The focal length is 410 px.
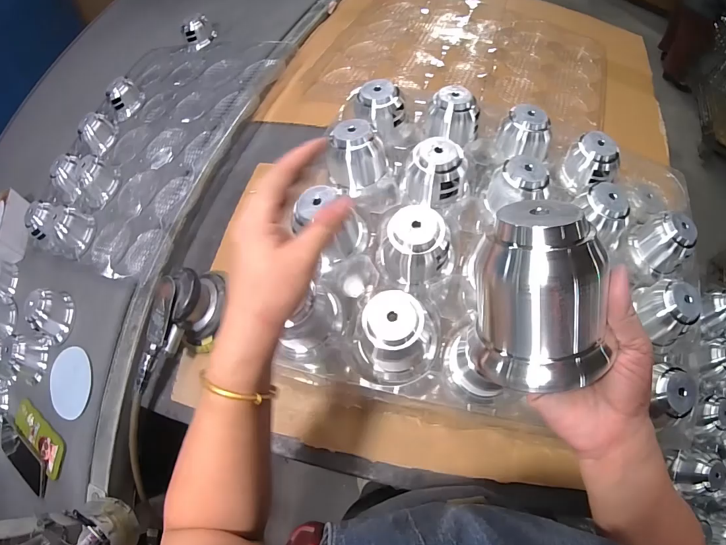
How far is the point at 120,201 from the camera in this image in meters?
0.673

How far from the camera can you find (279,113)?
715 millimetres

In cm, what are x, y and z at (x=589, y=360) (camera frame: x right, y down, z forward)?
(12.7, 4.7, 20.0)

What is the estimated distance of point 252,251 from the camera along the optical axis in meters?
0.251

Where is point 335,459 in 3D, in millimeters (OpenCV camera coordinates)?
(-43, 234, 486)

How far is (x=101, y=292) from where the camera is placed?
0.622 meters

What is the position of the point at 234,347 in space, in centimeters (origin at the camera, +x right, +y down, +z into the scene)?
(-8.5, 4.5, 25.5)

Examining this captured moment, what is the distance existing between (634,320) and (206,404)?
0.929 ft

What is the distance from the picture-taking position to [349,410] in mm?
506

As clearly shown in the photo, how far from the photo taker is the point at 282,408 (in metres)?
0.513

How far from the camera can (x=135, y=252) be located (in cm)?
62.3

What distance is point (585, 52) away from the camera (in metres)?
0.798

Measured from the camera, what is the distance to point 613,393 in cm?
19.3

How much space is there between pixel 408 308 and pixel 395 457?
0.694ft

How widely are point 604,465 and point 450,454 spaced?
0.296 metres

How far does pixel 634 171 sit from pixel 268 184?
636 millimetres
